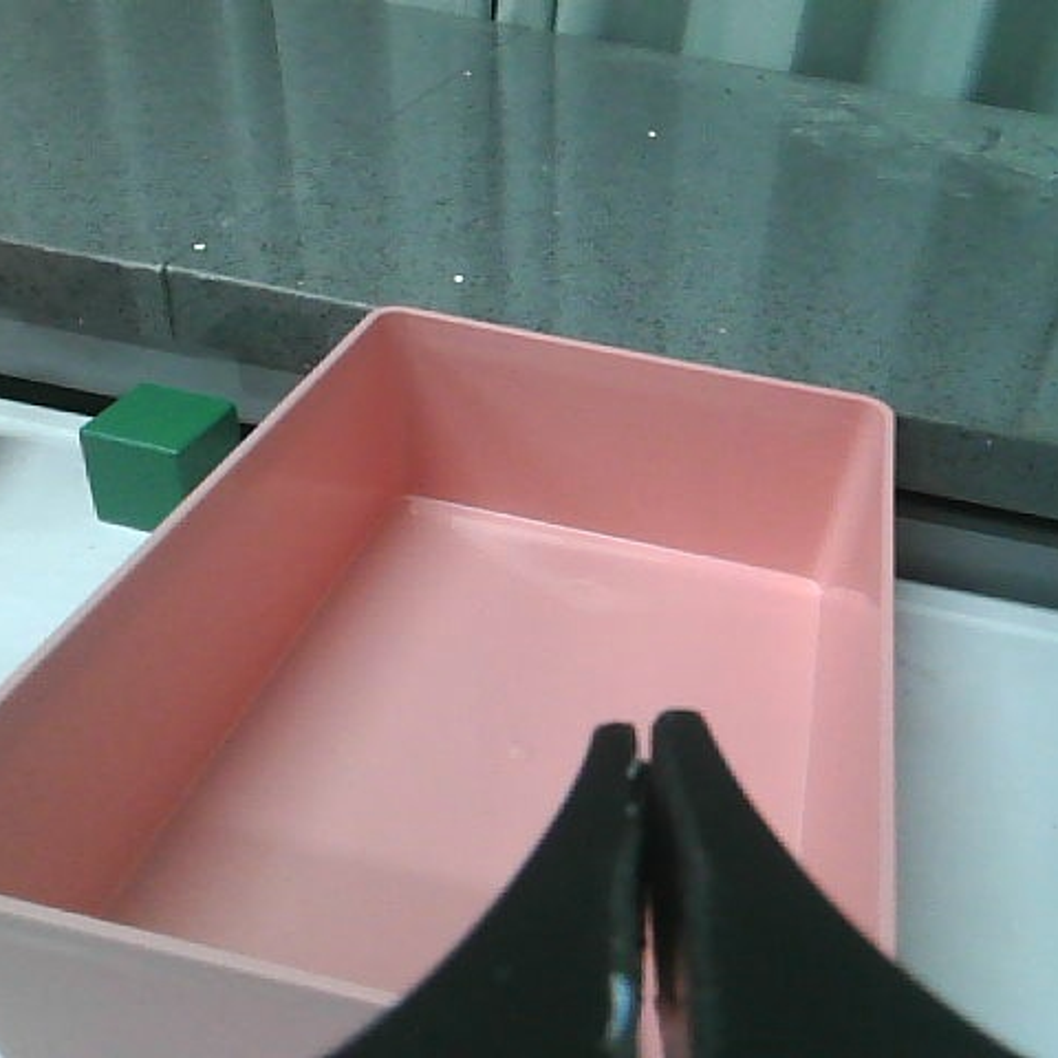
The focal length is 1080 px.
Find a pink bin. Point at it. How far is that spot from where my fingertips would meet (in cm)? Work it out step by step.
Where the fingertips would meet: pixel (668, 801), depth ≈ 11.7 cm
Pink bin: pixel (247, 794), depth ≈ 39.0 cm
Forward = object depth - fingertip depth = 39.0 - 11.7 = 27.3 cm
Right of the fingertips ≈ -14.3 cm
Down from the fingertips ≈ 7.2 cm
Distance = sqrt(forward^2 + right^2 + down^2) = sqrt(27.3^2 + (-14.3)^2 + 7.2^2) = 31.6 cm
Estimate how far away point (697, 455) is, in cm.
50.6
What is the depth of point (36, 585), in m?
0.474
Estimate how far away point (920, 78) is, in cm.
102.6
